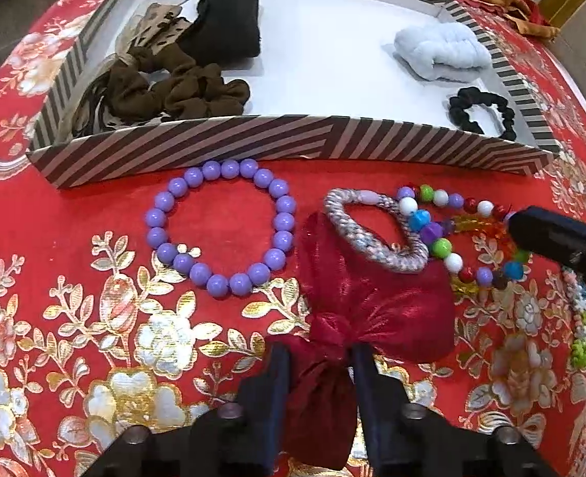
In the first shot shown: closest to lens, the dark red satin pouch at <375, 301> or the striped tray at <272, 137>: the dark red satin pouch
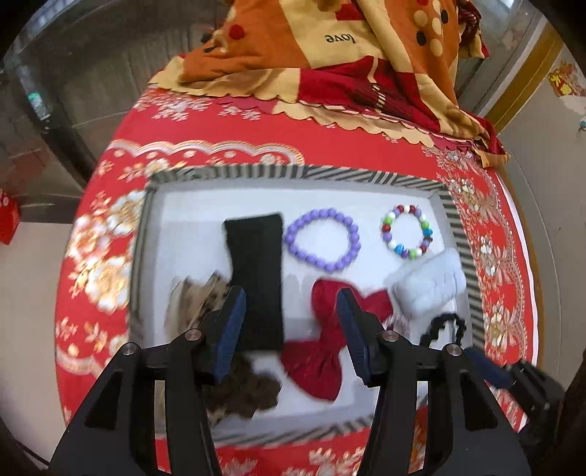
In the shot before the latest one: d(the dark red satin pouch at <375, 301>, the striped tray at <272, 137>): 84 mm
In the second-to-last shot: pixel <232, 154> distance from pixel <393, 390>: 122 mm
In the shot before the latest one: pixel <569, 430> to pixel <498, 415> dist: 91 mm
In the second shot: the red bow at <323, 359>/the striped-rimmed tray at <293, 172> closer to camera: the red bow
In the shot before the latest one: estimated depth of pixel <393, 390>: 83 mm
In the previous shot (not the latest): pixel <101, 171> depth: 134 mm
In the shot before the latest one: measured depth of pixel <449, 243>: 138 mm
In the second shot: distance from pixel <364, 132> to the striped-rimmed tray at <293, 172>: 165 mm
